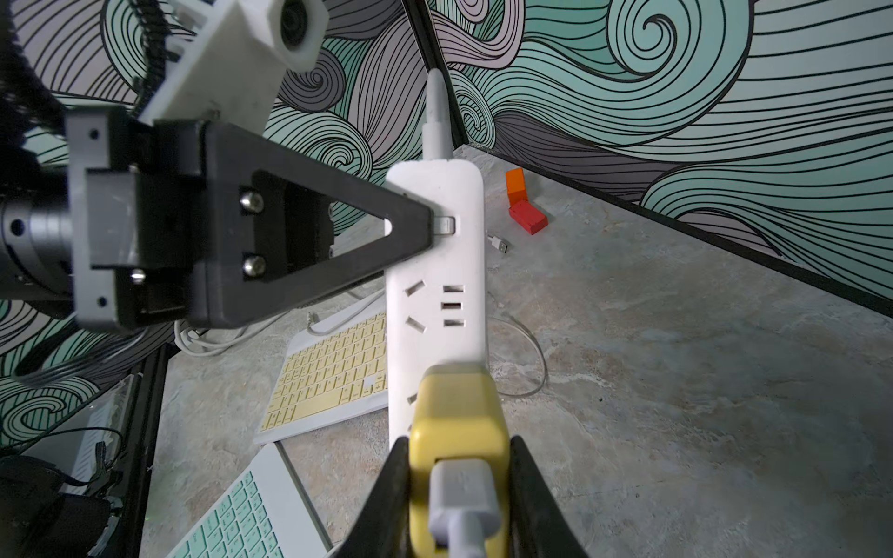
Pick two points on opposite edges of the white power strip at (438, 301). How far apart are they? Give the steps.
Actual size ~ 3.9 cm
Edges: (386, 303), (484, 301)
Apparent size = sqrt((484 - 386)**2 + (303 - 301)**2) = 98 px
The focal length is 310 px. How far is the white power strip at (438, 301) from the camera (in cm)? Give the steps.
Depth = focal length * actual size / apparent size = 310 * 3.9 / 98 = 12.3 cm
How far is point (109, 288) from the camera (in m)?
0.094
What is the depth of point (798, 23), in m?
0.239
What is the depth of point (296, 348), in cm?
47.3
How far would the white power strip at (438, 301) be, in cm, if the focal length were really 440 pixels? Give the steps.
Depth = focal length * actual size / apparent size = 440 * 3.9 / 98 = 17.5 cm
